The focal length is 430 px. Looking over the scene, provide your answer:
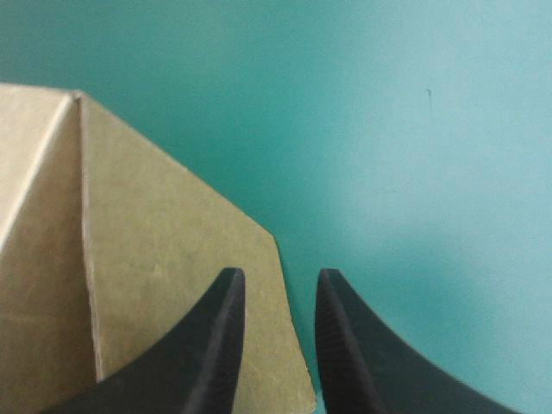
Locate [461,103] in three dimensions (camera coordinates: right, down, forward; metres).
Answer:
(0.110, -0.049, 0.255)

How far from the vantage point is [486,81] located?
0.825ft

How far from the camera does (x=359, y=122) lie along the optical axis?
273mm

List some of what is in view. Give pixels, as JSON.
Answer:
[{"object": "box", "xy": [154, 259]}]

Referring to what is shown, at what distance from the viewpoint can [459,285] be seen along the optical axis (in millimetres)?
241

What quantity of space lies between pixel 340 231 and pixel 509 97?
12.4 cm

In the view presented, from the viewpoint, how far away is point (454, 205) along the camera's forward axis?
0.248m

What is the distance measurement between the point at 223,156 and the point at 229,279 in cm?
19.9

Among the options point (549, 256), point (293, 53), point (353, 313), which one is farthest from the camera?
point (293, 53)

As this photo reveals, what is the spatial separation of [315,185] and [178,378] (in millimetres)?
215

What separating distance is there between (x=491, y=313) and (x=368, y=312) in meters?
0.175

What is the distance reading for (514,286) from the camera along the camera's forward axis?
0.762ft

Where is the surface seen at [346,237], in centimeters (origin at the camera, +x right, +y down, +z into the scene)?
(4.4, 3.1, 26.5)

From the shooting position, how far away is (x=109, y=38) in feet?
1.149

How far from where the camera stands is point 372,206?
263 millimetres

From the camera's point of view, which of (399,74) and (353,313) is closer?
(353,313)

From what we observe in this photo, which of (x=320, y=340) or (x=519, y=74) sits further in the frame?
(x=519, y=74)

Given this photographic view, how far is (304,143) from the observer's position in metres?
0.283
